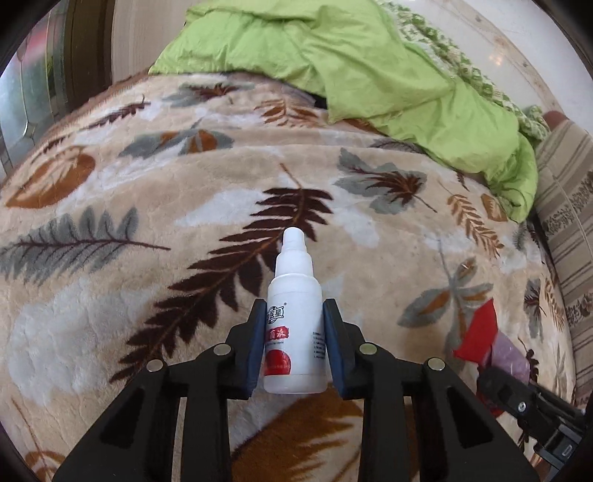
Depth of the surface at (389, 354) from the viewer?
~7.3 cm

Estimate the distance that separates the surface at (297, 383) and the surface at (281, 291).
~4.5 cm

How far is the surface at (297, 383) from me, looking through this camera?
~8.6 cm

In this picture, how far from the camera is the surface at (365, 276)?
~17.0 cm

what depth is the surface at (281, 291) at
~11.1 cm

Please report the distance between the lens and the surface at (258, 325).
~9.7 cm

